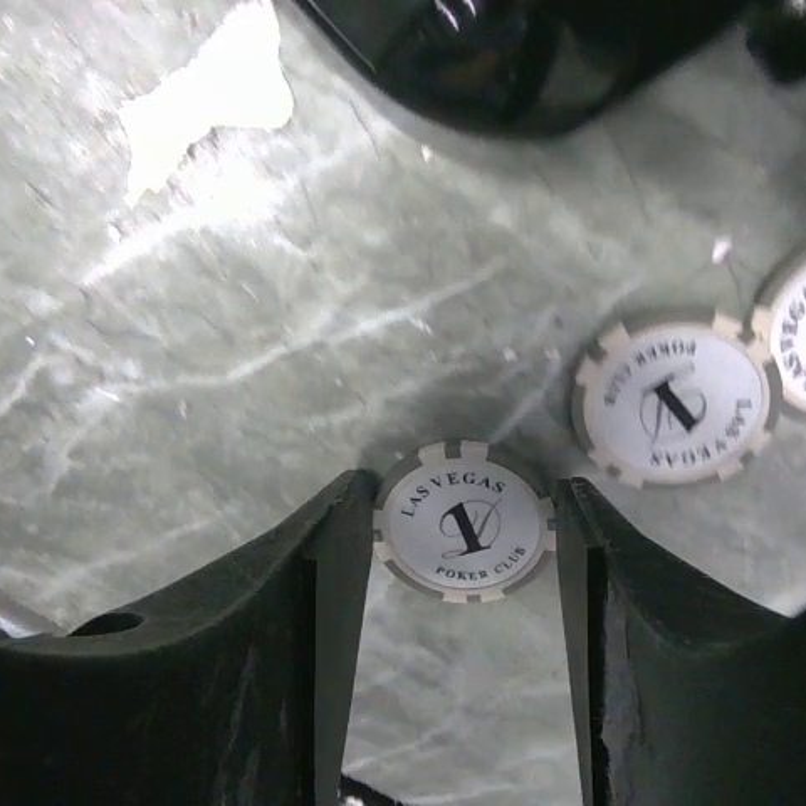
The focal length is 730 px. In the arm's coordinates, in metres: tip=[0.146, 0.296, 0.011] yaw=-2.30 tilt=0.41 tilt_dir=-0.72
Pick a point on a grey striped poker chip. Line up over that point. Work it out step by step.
Grey striped poker chip: at (464, 512)
Spot straight below the gripper: (467, 487)
Offset right in the picture ~ -0.001 m
Offset up in the picture ~ -0.006 m
Picture right, in the arm's axes = (cos(yaw), sin(yaw)) = (cos(-2.30), sin(-2.30)) = (-0.666, -0.746)
Picture up, in the arm's axes = (-sin(yaw), cos(yaw)) = (0.746, -0.666)
Move = offset right * picture right + offset up * picture up = -0.001 * (-0.666, -0.746) + (-0.006) * (0.746, -0.666) = (-0.004, 0.005) m
Target = tip + move = (0.146, 0.296) + (-0.004, 0.005) = (0.142, 0.301) m
Length of the move = sqrt((-0.004)**2 + 0.005**2) = 0.006 m
Already lined up (within 0.02 m)? 0.006 < 0.02, so yes
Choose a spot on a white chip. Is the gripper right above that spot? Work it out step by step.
White chip: at (677, 382)
Spot straight below the gripper: (467, 487)
Offset right in the picture ~ 0.040 m
Offset up in the picture ~ 0.024 m
Picture right, in the arm's axes = (cos(yaw), sin(yaw)) = (cos(-2.30), sin(-2.30)) = (-0.666, -0.746)
Picture up, in the arm's axes = (-sin(yaw), cos(yaw)) = (0.746, -0.666)
Move = offset right * picture right + offset up * picture up = 0.040 * (-0.666, -0.746) + 0.024 * (0.746, -0.666) = (-0.009, -0.046) m
Target = tip + move = (0.146, 0.296) + (-0.009, -0.046) = (0.137, 0.250) m
Length of the move = sqrt((-0.009)**2 + (-0.046)**2) = 0.047 m
Lined up (within 0.02 m)? 0.047 >= 0.02, so no
